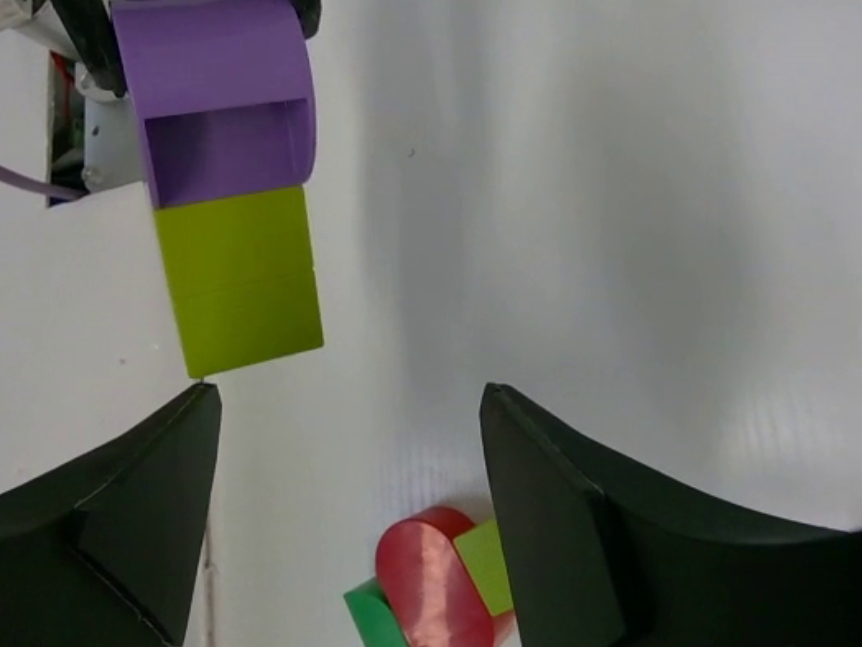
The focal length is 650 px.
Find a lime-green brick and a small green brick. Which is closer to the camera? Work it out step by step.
Lime-green brick: pixel (237, 254), depth: about 13.6 cm
Small green brick: pixel (477, 547), depth: about 25.7 cm
Depths: 13.6 < 25.7
Closer: lime-green brick
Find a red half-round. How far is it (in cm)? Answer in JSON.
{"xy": [453, 633], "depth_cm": 25.4}
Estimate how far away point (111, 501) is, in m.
0.084
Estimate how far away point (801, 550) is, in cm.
4.4
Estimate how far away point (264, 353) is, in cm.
14.6
